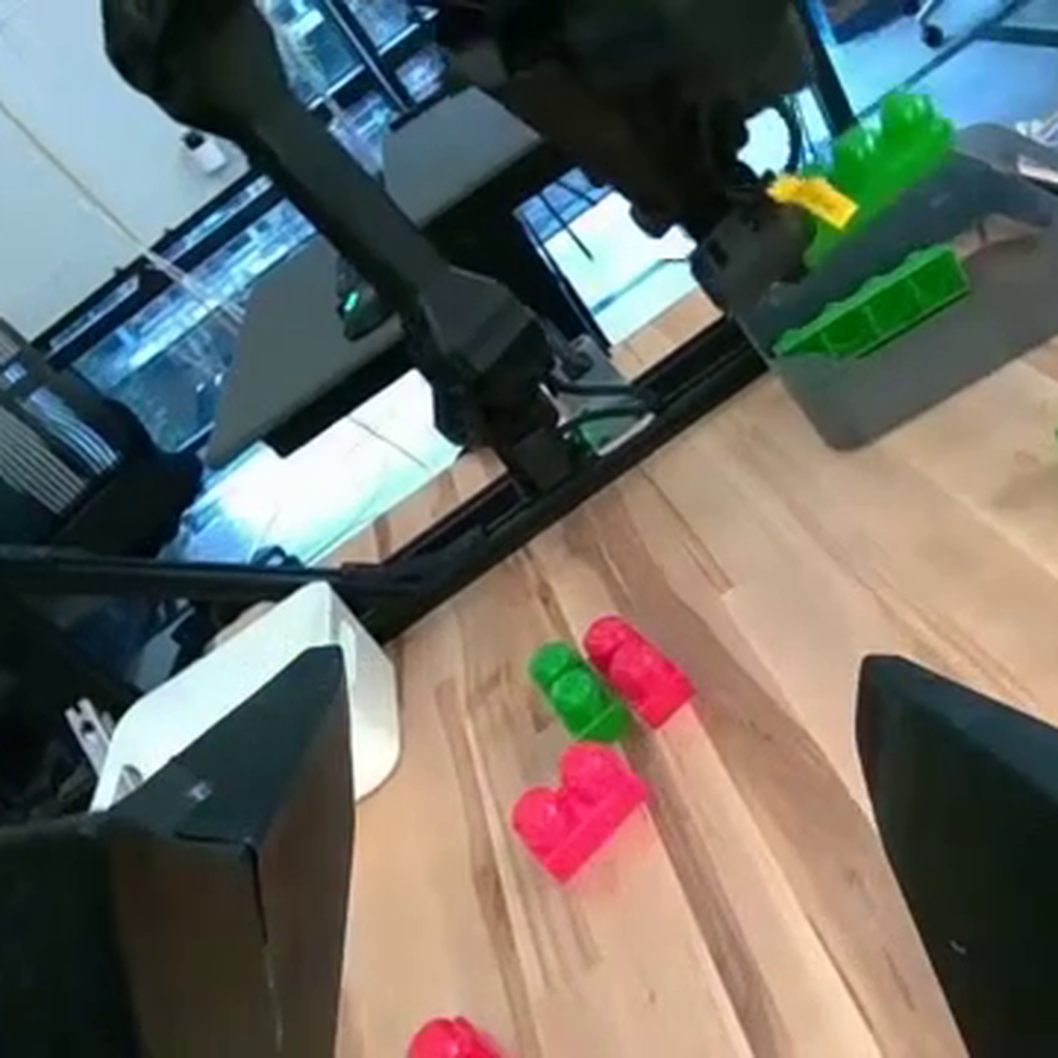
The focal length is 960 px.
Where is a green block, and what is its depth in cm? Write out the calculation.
Pixel: (903, 295)
Opposite edges: (808, 354), (959, 262)
Apparent size = √((959 − 808)² + (354 − 262)²) = 177 px
True size ≈ 9.5 cm
Depth = focal length × true size / apparent size = 960 × 9.5 / 177 = 51.5 cm
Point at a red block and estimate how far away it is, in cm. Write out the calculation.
Pixel: (571, 818)
Opposite edges: (531, 851), (622, 760)
Apparent size = √((622 − 531)² + (851 − 760)²) = 129 px
True size ≈ 6.2 cm
Depth = focal length × true size / apparent size = 960 × 6.2 / 129 = 46.1 cm
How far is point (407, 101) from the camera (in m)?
3.230
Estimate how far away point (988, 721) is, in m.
0.082
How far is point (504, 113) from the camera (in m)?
1.083
